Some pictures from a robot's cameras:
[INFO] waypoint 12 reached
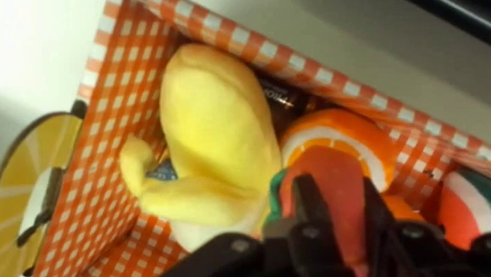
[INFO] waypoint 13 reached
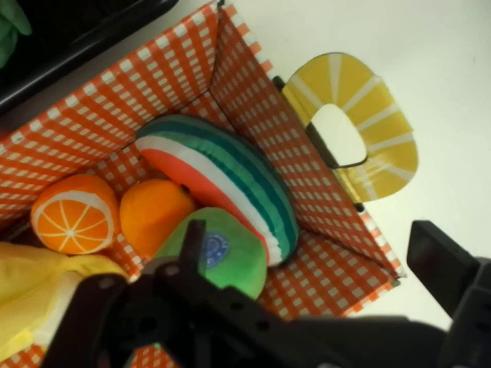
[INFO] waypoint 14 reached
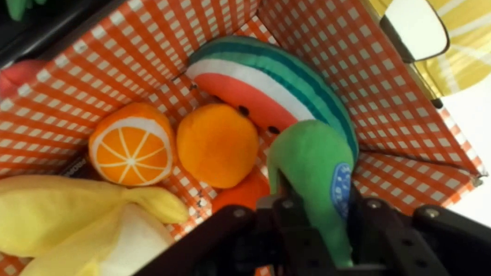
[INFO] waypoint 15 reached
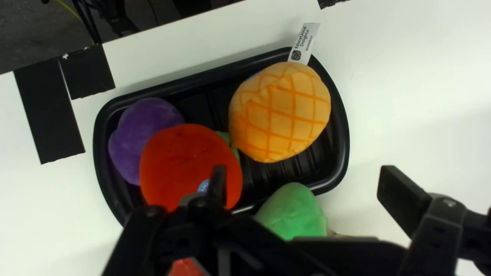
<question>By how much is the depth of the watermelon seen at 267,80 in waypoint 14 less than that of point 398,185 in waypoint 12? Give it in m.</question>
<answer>0.080</answer>
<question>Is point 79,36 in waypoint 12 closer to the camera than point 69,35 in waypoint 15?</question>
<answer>Yes.</answer>
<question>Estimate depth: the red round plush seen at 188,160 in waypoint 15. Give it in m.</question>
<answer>0.191</answer>
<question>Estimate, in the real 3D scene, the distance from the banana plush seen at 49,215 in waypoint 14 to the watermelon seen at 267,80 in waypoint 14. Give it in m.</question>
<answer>0.142</answer>
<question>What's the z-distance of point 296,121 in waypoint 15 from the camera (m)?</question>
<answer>0.223</answer>
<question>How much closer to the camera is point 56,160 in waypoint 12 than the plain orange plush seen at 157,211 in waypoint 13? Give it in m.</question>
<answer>0.048</answer>
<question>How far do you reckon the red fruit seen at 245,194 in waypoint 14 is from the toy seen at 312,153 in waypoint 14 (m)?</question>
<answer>0.084</answer>
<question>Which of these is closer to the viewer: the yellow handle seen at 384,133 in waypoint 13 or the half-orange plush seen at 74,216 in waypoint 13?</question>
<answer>yellow handle</answer>
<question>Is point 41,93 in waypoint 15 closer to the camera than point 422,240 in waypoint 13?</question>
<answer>No.</answer>
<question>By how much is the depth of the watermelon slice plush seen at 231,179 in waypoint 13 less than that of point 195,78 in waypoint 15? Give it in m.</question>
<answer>0.064</answer>
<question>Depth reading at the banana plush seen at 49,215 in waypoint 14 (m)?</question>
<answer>0.184</answer>
